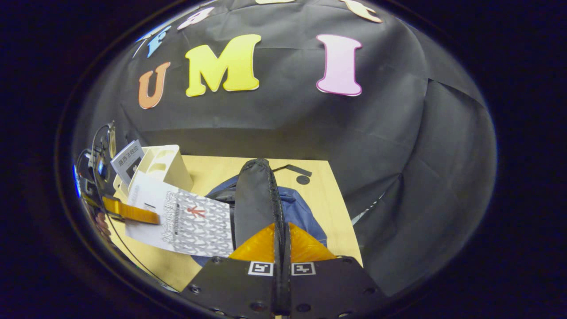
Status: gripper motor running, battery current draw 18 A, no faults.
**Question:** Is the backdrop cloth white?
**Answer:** No, it's black.

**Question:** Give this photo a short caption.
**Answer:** Gripper over a cluttered table below colorful letters

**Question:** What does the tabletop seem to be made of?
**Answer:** It seems to be made of light-colored wood.

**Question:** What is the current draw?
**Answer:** The current draw is 18 A.

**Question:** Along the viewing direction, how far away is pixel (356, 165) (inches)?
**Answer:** About 27.7 in

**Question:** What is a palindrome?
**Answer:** A palindrome is a word or phrase that reads the same forwards and backwards.

